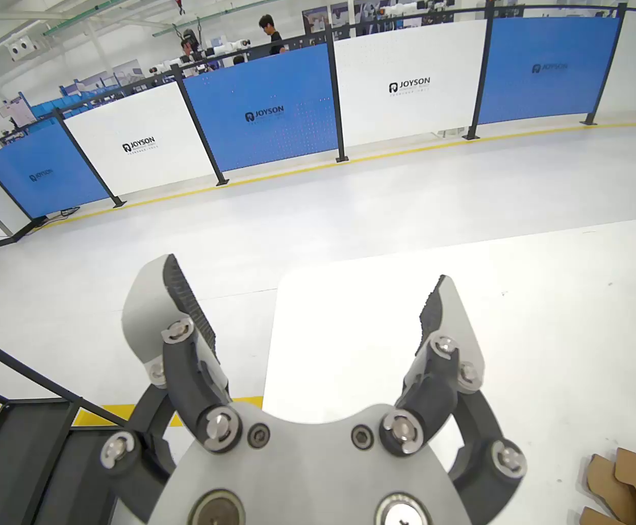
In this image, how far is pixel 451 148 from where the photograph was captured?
2517 millimetres

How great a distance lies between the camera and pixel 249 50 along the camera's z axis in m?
2.222

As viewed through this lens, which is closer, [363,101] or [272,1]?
[363,101]

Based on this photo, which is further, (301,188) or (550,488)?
(301,188)

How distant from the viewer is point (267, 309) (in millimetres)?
1362

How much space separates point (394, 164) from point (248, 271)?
180.3 centimetres

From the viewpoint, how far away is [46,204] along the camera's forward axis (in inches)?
110.68

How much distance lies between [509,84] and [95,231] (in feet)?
14.934

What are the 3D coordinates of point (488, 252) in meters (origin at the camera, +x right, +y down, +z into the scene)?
(0.326, -0.020, 0.467)

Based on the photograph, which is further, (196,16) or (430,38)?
(196,16)

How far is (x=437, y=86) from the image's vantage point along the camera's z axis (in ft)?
7.817

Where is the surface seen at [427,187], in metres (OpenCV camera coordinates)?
(0.912, -0.624, 2.053)

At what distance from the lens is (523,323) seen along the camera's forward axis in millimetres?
353

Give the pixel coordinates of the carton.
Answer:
[610,481]

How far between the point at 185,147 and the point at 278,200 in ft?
4.400

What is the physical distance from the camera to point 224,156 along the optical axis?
2.714 meters

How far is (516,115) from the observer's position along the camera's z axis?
2.584 m

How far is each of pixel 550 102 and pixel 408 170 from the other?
1.871m
